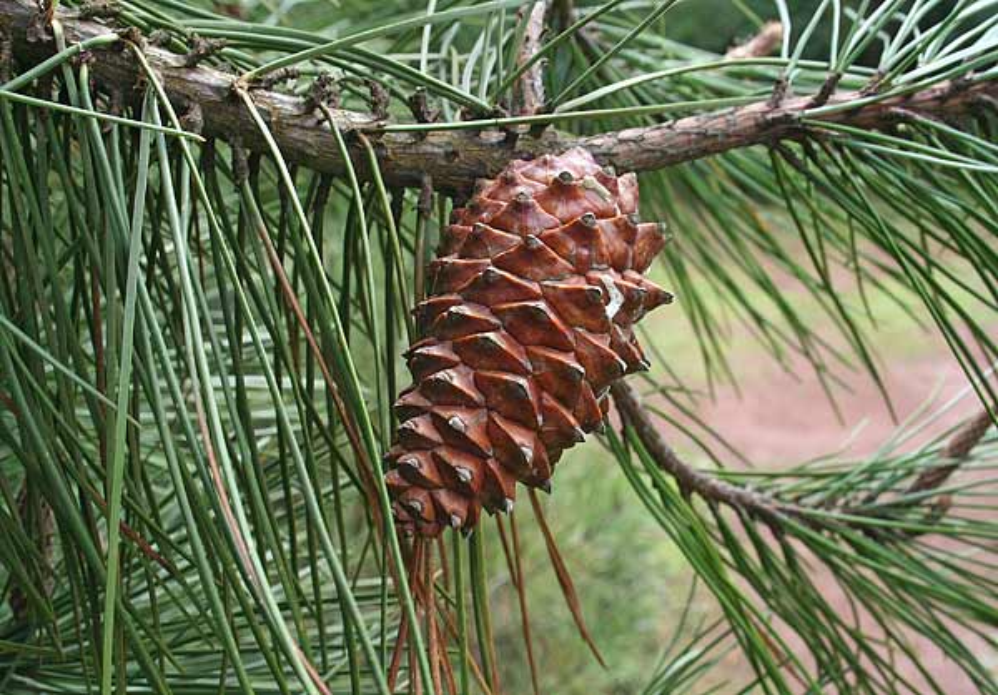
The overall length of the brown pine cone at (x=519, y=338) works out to 12.5 cm.
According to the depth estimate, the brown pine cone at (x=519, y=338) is 55.5 cm from the camera.
